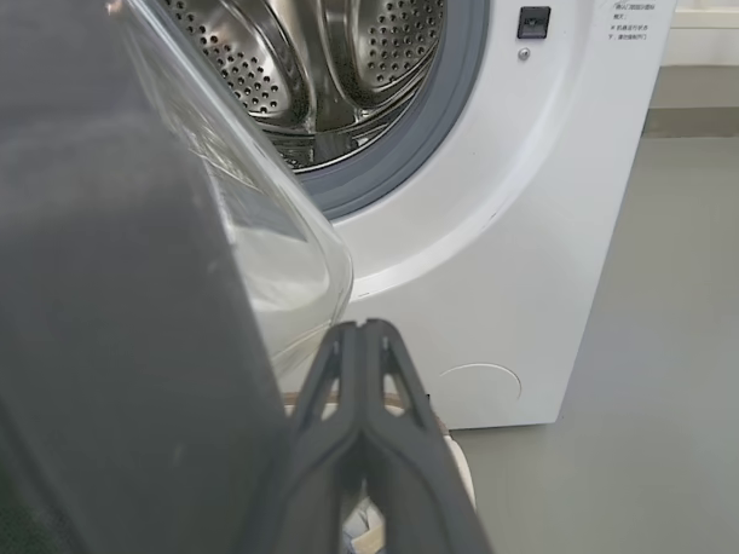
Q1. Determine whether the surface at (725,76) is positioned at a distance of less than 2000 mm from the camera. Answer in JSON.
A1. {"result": true}

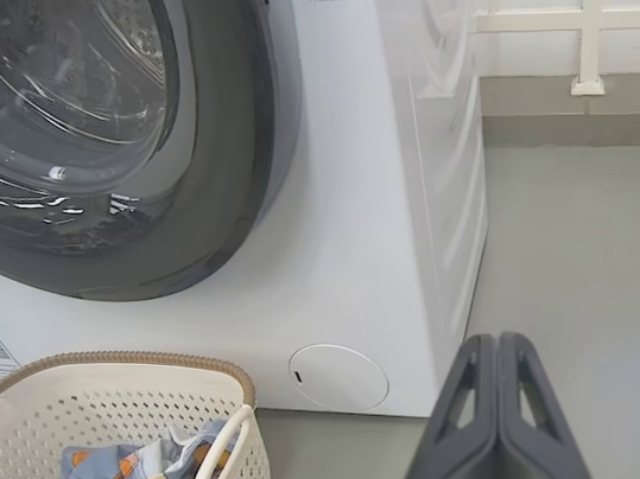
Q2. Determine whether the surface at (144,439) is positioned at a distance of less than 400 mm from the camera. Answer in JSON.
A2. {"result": false}

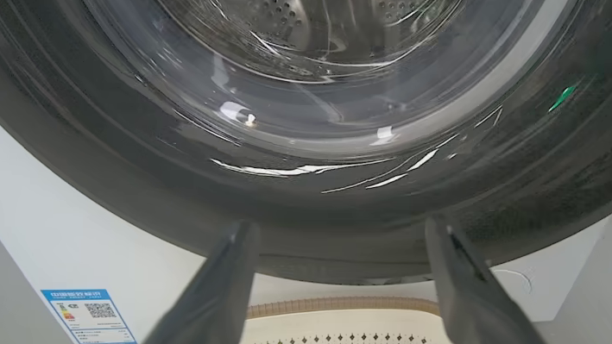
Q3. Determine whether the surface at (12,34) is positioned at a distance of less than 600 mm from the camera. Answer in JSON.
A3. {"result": true}

